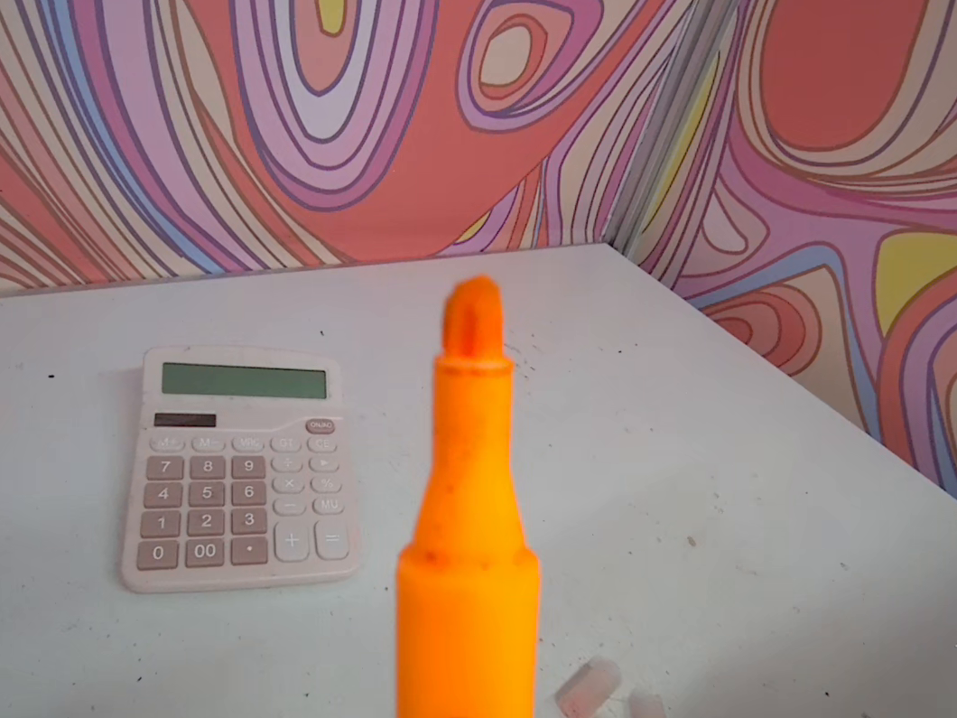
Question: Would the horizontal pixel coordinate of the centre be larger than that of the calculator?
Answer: Yes.

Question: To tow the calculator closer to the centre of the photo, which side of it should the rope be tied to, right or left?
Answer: Right.

